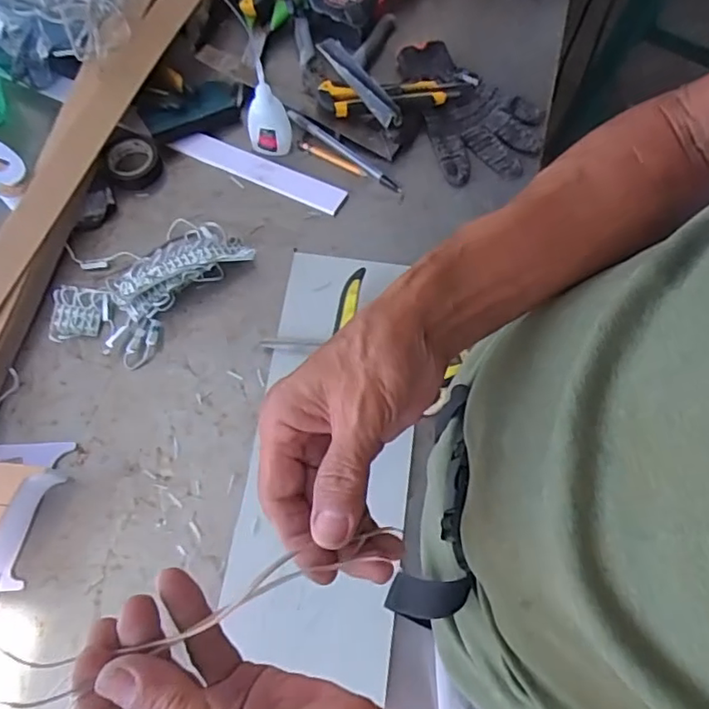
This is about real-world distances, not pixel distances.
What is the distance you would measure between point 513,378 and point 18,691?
0.444 metres

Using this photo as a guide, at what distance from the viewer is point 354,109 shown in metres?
0.639

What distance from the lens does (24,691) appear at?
451mm

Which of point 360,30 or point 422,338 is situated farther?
point 360,30

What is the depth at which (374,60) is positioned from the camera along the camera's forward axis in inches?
27.27

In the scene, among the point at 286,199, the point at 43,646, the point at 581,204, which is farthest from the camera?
the point at 286,199

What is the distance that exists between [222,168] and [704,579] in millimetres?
569

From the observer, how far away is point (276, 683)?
262 mm

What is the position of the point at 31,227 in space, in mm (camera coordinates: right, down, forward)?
(-307, -121, 563)

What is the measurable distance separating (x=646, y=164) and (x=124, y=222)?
0.492m

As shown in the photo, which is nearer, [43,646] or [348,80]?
[43,646]

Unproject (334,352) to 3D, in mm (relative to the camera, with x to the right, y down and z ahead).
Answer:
(-10, -1, 288)

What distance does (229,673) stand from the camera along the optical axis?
0.882 ft

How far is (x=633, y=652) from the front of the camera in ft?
0.796

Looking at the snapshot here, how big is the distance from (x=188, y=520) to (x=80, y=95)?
44.3 cm

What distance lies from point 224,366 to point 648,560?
1.303ft

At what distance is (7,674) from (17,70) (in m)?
0.590

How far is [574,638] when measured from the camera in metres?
0.271

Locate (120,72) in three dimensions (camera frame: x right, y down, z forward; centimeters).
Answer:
(-25.0, -30.2, 63.6)

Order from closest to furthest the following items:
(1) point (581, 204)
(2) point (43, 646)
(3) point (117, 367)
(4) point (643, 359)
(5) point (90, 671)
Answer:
(5) point (90, 671), (4) point (643, 359), (1) point (581, 204), (2) point (43, 646), (3) point (117, 367)

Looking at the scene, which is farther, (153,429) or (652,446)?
(153,429)

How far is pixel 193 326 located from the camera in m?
0.572

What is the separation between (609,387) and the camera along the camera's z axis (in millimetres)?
275
